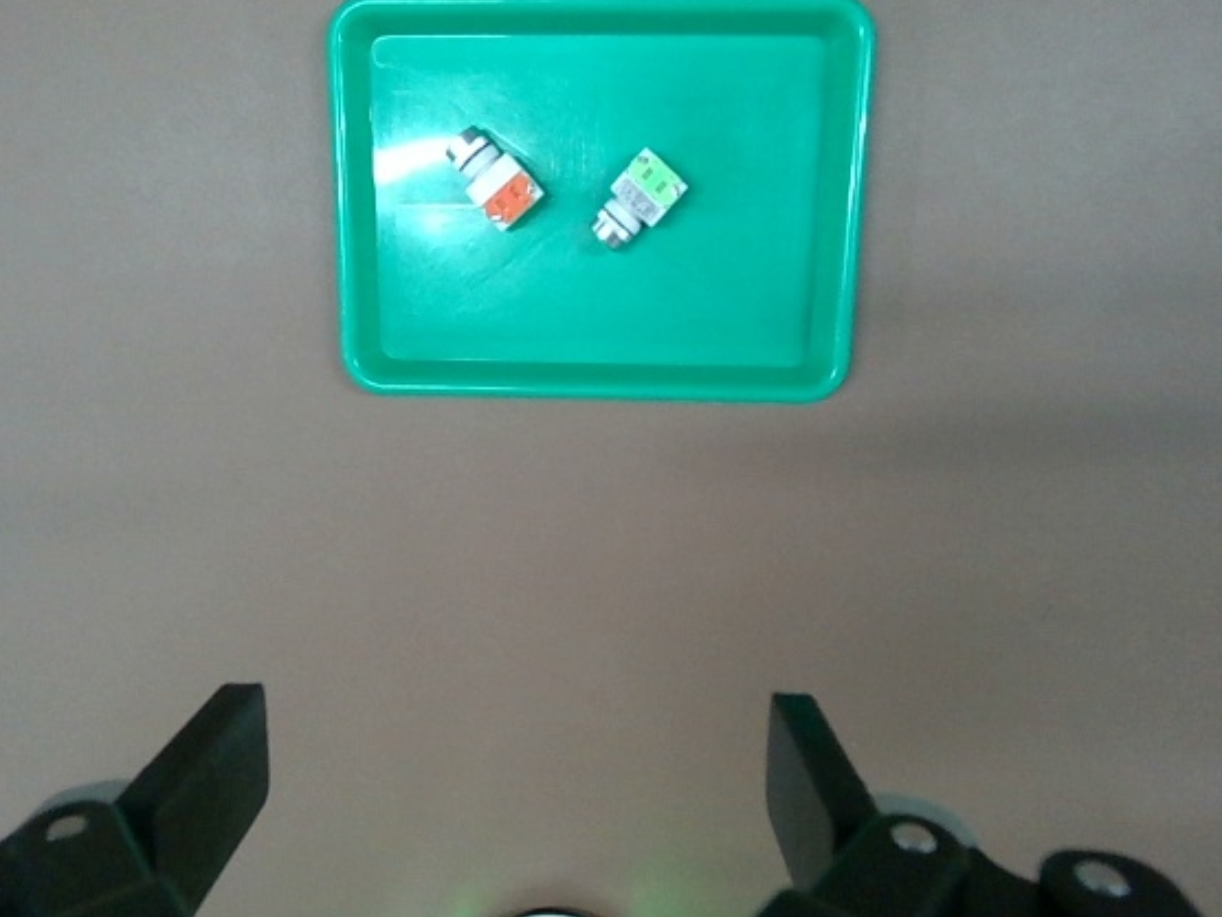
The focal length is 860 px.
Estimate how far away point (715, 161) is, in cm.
55.6
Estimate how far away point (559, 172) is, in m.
0.56
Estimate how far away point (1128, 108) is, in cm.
53.5
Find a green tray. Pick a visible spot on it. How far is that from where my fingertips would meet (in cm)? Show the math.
Where the fingertips would meet: pixel (518, 742), depth ~ 16.4 cm
Green tray: pixel (728, 302), depth ~ 57.6 cm
Ahead = object depth - fingertip depth = 57.6 - 16.4 = 41.2 cm
Right of the fingertips ~ 11.6 cm
Down from the fingertips ~ -14.2 cm
Distance = sqrt(ahead**2 + right**2 + down**2) = sqrt(41.2**2 + 11.6**2 + (-14.2)**2) = 45.1 cm
